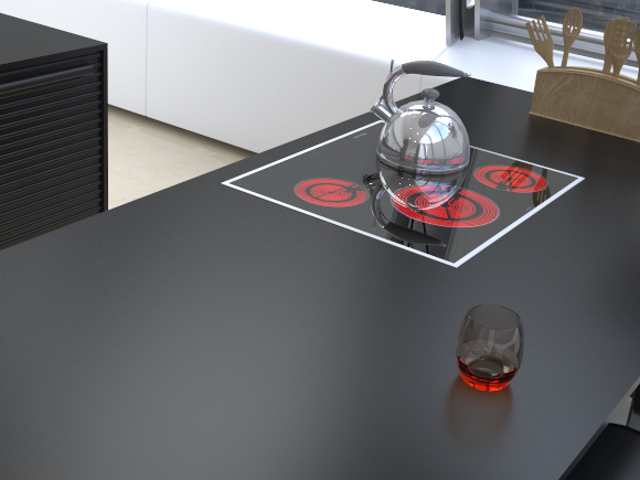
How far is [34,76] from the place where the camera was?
2.86 meters

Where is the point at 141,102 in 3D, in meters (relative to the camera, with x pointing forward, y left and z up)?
(4.92, 0.90, 0.70)

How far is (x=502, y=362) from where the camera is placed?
1.39 meters

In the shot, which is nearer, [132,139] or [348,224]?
[348,224]

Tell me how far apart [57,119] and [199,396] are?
1862 mm

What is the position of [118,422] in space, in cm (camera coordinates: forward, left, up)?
(129, 26, -24)

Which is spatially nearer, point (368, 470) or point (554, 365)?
point (368, 470)

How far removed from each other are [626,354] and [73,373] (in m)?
0.85

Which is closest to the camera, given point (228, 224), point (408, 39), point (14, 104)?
point (228, 224)

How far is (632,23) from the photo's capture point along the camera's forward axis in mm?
2494

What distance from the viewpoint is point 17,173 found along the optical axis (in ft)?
9.60

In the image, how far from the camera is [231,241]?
181cm

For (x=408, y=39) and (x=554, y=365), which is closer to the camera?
(x=554, y=365)

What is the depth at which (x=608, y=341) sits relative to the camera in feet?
5.20

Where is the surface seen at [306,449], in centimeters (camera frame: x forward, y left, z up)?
(127, 2, -27)

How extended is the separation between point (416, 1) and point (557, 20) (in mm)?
683

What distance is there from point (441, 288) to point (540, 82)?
1.17 metres

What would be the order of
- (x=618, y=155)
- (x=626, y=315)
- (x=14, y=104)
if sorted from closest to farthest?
(x=626, y=315)
(x=618, y=155)
(x=14, y=104)

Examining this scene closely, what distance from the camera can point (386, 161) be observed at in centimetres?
226

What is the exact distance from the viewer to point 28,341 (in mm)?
1444

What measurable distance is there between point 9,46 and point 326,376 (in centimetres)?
193

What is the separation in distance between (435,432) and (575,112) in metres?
1.55

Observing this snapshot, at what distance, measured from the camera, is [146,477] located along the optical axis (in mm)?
1191
